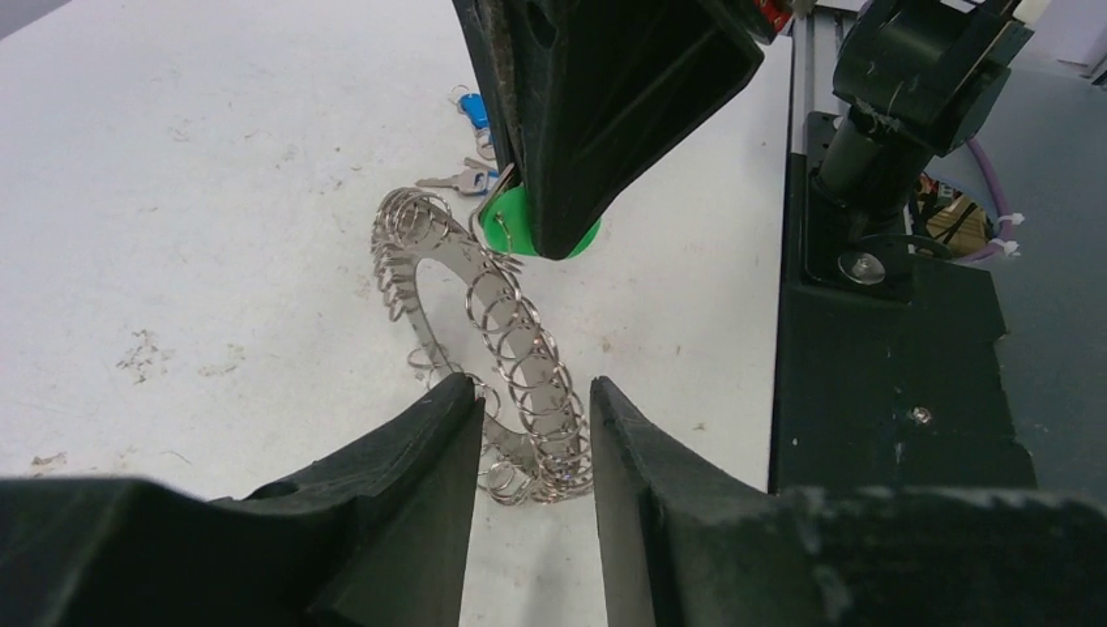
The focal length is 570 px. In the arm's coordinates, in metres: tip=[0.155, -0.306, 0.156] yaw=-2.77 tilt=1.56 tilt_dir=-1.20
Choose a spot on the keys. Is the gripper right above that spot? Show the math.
Keys: at (512, 222)
Where the gripper would land: (525, 551)
Offset right in the image ≈ -0.007 m
Offset up in the image ≈ 0.046 m
Image right, in the arm's axes = (cos(yaw), sin(yaw)) = (cos(-2.77), sin(-2.77)) = (-0.932, -0.363)
Image up, in the arm's axes = (-sin(yaw), cos(yaw)) = (0.363, -0.932)
Move = offset right × image right + offset up × image up = -0.007 × (-0.932, -0.363) + 0.046 × (0.363, -0.932) = (0.023, -0.040) m
Goal = tip + move = (0.155, -0.306) + (0.023, -0.040) = (0.178, -0.346) m
Distance to move = √(0.023² + (-0.040)²) = 0.046 m
Lined up (within 0.02 m)? 0.046 ≥ 0.02, so no
